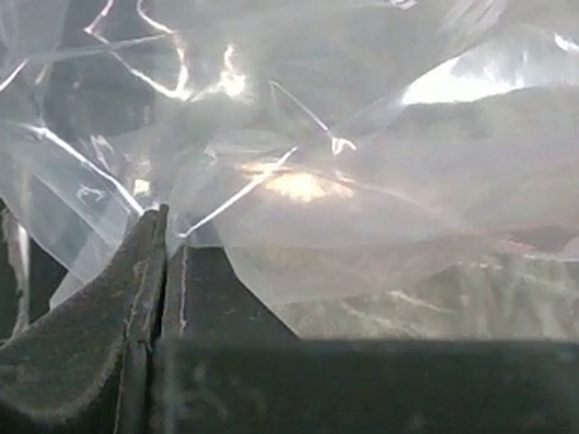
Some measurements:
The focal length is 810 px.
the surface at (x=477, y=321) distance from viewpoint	38.5 centimetres
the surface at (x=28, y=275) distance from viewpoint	38.2 centimetres
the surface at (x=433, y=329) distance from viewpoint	38.4 centimetres
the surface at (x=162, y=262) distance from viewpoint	11.4 centimetres
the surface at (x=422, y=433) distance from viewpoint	3.3 centimetres
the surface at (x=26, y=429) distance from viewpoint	4.3 centimetres
